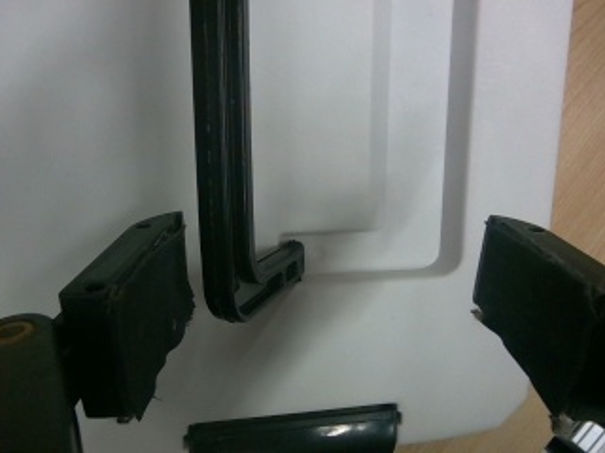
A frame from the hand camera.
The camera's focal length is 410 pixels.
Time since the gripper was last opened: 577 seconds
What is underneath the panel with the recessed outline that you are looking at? The panel is on top of a brown surface with a wood-like grain.
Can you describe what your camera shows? Two dark gripper fingers frame a white panel with a recessed outline, a black L-shaped plastic piece lies across it, and a glossy black piece is at the bottom edge.
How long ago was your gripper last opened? 577 seconds ago
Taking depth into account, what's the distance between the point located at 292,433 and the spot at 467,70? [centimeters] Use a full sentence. From the point located at 292,433 to the spot at 467,70 it is 13.2 centimetres.
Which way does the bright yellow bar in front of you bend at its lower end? The bar isn't yellow but black, and its lower end bends to the right.
